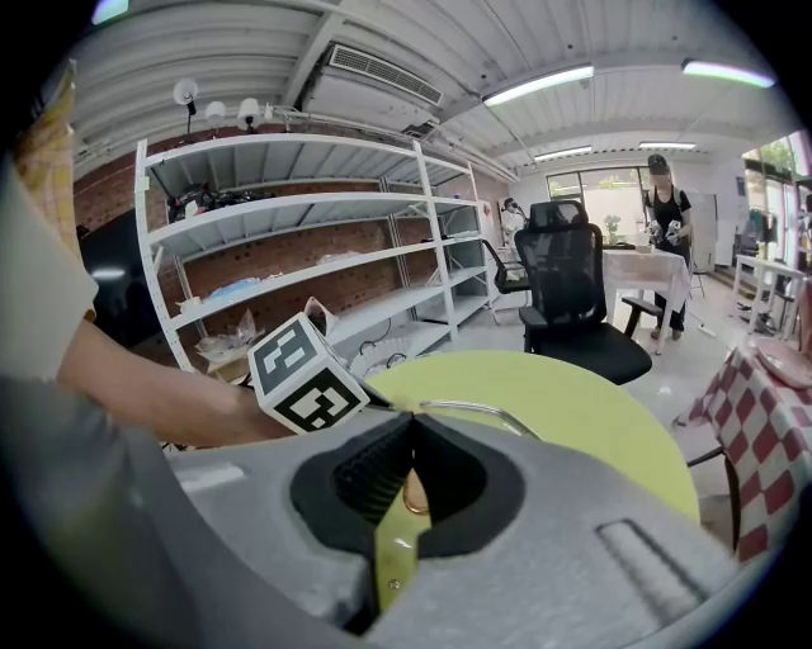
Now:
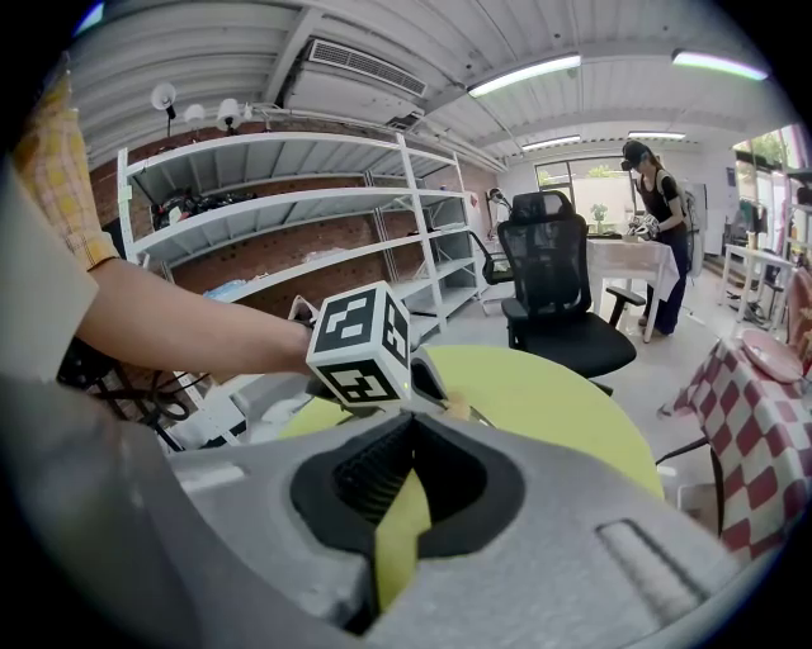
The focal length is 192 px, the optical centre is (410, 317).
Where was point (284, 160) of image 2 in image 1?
[302, 162]
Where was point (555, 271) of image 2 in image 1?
[571, 281]
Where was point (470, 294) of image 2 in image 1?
[480, 303]
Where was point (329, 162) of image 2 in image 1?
[346, 167]
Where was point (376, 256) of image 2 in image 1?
[389, 262]
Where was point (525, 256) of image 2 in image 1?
[541, 265]
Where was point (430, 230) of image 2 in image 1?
[444, 237]
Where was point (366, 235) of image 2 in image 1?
[379, 240]
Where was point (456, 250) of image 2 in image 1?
[468, 258]
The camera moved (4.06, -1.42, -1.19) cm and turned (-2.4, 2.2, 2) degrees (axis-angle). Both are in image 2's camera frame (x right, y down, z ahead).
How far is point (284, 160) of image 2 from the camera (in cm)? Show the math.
In image 1: (302, 162)
Lens distortion: too large to triangulate
Depth ~ 103.6 cm
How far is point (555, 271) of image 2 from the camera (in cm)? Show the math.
In image 1: (571, 281)
Lens distortion: too large to triangulate
Depth ~ 90.3 cm
